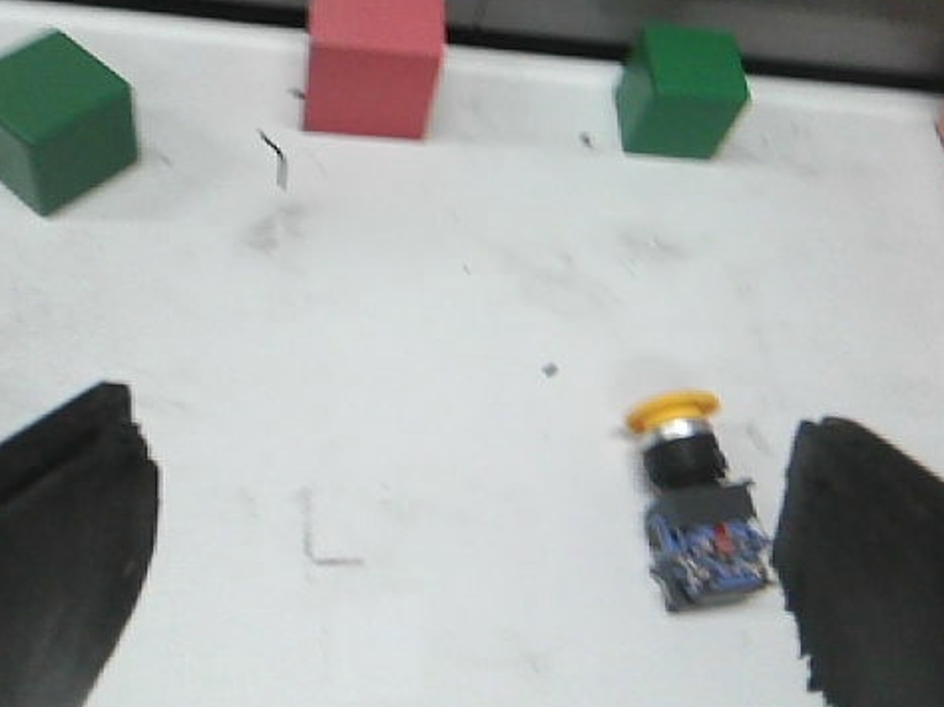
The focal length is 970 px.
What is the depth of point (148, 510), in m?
0.10
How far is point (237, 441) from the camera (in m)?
0.36
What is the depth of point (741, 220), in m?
0.48
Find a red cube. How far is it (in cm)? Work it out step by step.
Location: (375, 10)
Endpoints: (312, 41), (443, 52)
Span in the image = sqrt((443 - 312)^2 + (52 - 41)^2) = 131 px
True span ≈ 5.6 cm
Distance from the camera = focal length * true span / span in the image = 970 * 5.6 / 131 = 41.5 cm
